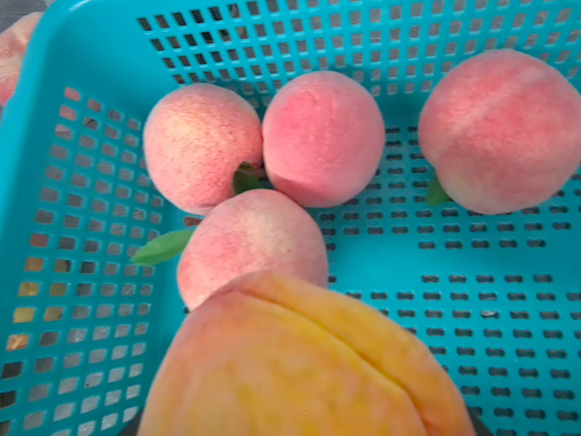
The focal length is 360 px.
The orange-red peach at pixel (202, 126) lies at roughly nineteen centimetres from the camera.
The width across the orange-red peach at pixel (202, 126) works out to seven centimetres.
